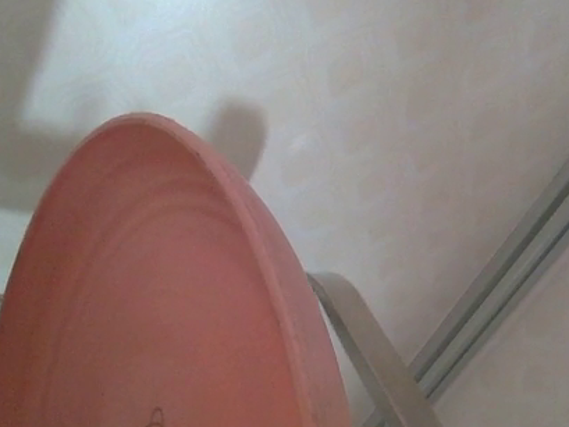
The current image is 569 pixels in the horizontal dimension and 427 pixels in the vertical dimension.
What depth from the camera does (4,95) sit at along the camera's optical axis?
0.291 meters

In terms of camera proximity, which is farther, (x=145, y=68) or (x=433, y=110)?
(x=433, y=110)

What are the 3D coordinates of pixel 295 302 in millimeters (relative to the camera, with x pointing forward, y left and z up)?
(82, -2, -13)

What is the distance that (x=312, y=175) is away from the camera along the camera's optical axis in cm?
38.1

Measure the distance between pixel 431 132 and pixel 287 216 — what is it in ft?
0.391

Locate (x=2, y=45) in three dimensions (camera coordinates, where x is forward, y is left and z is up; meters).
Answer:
(0.276, 0.134, 0.080)

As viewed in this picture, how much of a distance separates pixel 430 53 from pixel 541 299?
271 millimetres

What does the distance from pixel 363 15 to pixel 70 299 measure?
0.758 feet

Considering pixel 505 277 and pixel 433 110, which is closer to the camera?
pixel 433 110

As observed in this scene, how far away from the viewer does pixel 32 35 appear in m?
0.277

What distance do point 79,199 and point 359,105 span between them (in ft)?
0.764

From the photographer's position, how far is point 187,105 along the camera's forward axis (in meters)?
0.322

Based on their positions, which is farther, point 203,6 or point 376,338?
point 203,6

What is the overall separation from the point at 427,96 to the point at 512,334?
10.65 inches

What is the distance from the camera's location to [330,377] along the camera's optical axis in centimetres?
8.0

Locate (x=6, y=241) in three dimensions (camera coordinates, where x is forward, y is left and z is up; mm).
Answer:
(344, 168, -17)

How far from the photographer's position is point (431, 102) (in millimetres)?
370

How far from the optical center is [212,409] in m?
0.123

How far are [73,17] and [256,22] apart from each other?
0.298ft

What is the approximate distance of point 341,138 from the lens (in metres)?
0.367

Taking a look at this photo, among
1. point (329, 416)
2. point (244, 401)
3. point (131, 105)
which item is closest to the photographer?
point (329, 416)

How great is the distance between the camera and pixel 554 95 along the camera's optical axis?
400 mm

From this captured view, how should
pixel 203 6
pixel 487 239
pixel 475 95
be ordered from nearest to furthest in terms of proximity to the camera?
pixel 203 6, pixel 475 95, pixel 487 239
